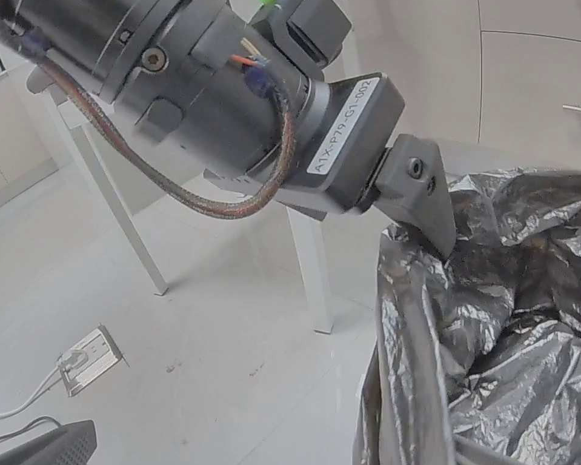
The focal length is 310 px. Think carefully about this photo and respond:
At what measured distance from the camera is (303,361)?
410mm

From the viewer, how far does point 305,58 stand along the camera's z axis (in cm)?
12.4

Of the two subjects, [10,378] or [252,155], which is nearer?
[252,155]

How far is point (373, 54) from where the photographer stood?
2.115 feet

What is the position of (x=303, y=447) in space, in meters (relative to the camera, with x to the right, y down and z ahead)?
(0.023, 0.243, 0.311)

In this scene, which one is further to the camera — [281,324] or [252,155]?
[281,324]

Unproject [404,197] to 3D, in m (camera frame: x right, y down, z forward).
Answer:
(0.037, -0.012, 0.102)

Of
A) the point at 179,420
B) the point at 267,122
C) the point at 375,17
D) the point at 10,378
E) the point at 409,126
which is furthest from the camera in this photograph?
the point at 409,126

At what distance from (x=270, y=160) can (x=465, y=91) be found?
62.5cm

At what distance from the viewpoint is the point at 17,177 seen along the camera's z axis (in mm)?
1607

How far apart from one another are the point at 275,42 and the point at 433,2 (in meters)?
0.59

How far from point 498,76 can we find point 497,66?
17 mm

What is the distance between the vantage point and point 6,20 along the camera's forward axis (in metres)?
0.06

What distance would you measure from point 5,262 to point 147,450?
1.04 meters

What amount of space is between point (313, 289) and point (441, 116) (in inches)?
19.21

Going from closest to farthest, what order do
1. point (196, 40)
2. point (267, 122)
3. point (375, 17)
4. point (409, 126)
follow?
point (196, 40)
point (267, 122)
point (375, 17)
point (409, 126)

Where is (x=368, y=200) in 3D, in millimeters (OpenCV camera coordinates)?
(26, -11, 106)

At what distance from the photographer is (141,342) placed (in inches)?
18.77

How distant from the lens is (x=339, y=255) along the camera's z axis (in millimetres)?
583

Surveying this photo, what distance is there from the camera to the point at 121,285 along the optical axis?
61.8 centimetres

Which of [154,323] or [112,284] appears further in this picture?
[112,284]

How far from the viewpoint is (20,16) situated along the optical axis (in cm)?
6.2

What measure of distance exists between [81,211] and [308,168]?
1.24 meters
